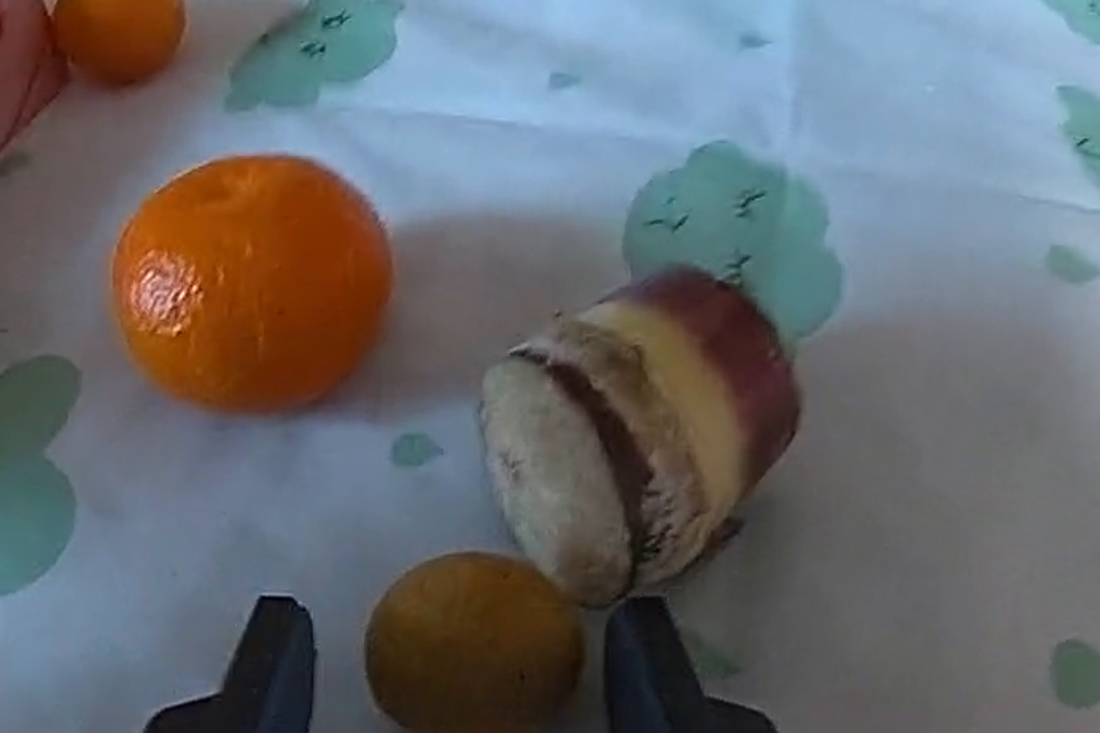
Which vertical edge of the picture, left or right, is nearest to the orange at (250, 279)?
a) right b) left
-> b) left
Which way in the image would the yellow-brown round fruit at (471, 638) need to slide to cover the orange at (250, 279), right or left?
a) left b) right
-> a) left
